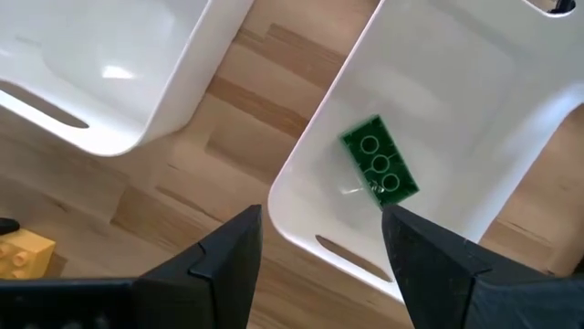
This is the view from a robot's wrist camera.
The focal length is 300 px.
In this photo, which way should my eyes move to go from the green block seen at column 368, row 142 to the orange-yellow block seen at column 27, row 248, left or right? Answer: left
The arm nudges the green block seen at column 368, row 142 directly toward the orange-yellow block seen at column 27, row 248. In which image direction does the green block seen at column 368, row 142 move, right or left? Answer: left
